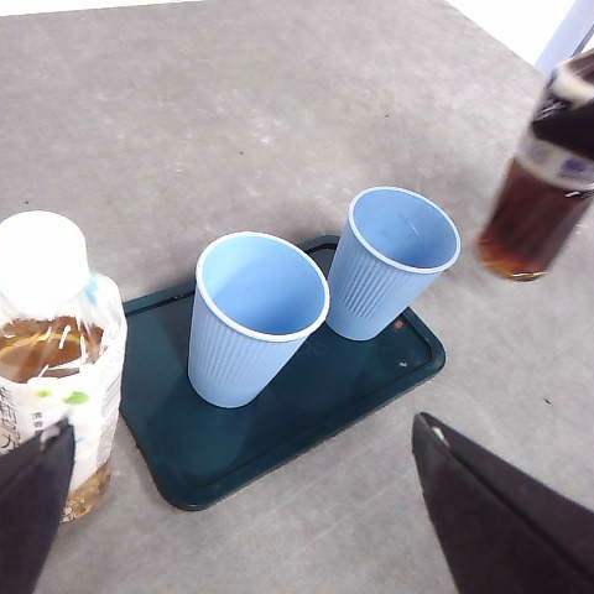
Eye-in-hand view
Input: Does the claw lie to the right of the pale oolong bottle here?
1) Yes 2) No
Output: 1
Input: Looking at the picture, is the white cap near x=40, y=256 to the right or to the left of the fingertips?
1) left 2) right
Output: 1
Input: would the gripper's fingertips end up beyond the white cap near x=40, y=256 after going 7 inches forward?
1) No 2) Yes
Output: 2
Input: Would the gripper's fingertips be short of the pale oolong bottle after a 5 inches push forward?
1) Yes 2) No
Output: 2
